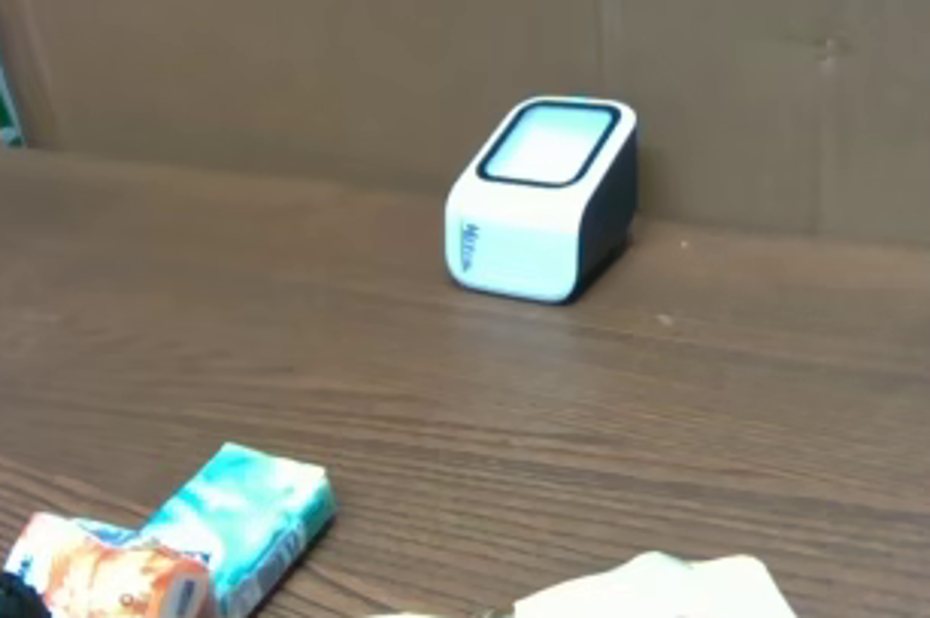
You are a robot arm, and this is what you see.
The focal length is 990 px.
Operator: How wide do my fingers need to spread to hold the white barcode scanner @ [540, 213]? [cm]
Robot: 11.8 centimeters
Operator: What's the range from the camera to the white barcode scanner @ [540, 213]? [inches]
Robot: 22.0 inches
